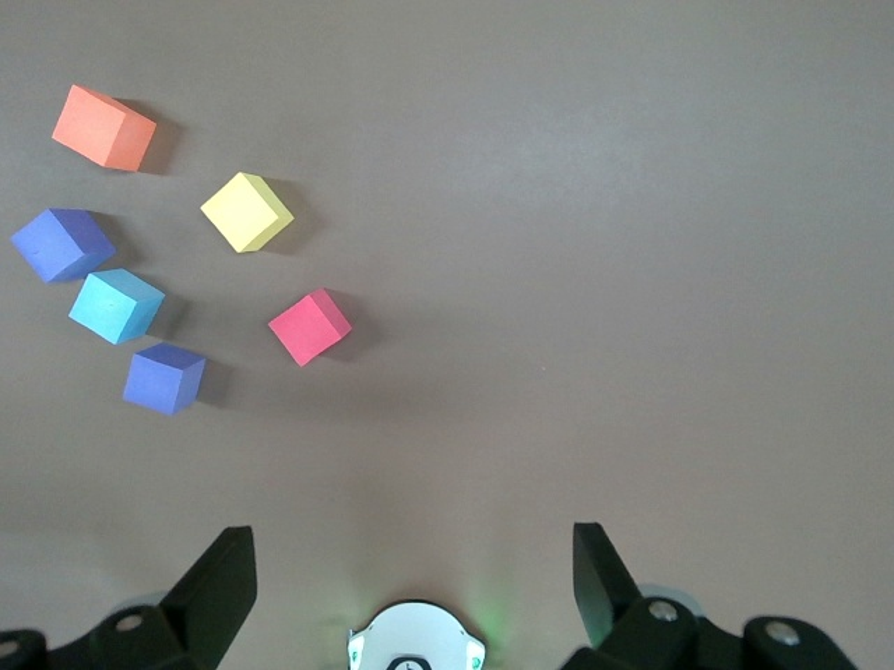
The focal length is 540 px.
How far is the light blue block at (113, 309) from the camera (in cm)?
61.0
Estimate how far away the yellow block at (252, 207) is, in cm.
59.1
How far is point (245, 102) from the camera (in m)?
0.612
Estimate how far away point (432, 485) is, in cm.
70.3
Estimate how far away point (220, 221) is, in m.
0.579
